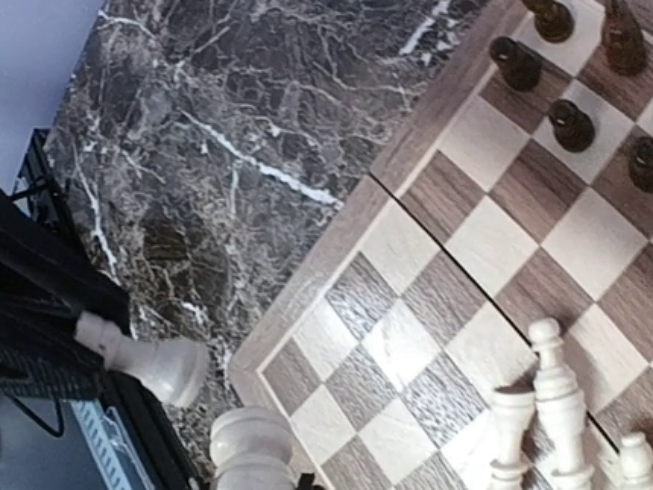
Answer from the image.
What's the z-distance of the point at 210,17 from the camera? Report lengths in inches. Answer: Maybe 14.9 inches.
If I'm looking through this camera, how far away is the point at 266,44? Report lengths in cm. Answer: Somewhere near 33.3 centimetres.
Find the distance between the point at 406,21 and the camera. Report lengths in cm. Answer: 26.5 centimetres or so.
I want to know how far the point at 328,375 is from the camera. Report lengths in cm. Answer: That's 24.6 centimetres.
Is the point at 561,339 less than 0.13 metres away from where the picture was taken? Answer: No
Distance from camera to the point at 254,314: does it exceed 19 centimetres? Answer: Yes
